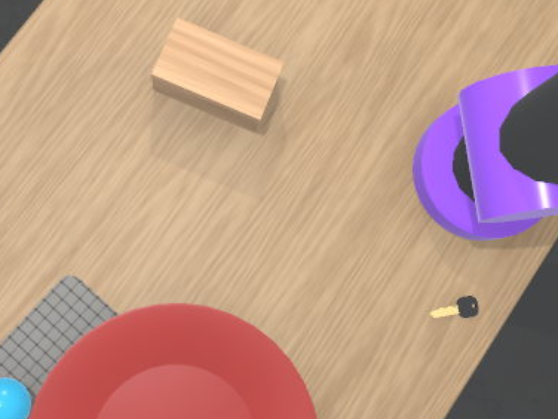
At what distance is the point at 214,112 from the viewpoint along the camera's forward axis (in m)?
0.69

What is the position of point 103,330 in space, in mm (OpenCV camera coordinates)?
(-145, 100, 654)

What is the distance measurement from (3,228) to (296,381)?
0.28 metres

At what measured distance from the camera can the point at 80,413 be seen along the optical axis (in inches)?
25.61

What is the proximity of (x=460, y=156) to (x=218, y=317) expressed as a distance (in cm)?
24.3

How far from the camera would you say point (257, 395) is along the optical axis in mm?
670

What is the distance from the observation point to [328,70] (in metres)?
0.73

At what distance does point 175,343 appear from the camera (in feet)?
2.18

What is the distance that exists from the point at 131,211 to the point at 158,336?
110 millimetres

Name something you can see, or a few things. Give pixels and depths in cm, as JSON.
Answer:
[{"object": "block", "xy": [215, 75], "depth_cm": 66.3}, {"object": "ball", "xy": [2, 404], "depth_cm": 61.2}]

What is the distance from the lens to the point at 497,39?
2.463ft

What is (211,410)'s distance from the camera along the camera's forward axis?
0.67 meters

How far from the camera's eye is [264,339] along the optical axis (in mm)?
669

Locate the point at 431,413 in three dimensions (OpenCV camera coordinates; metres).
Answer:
(0.131, 0.176, 0.697)
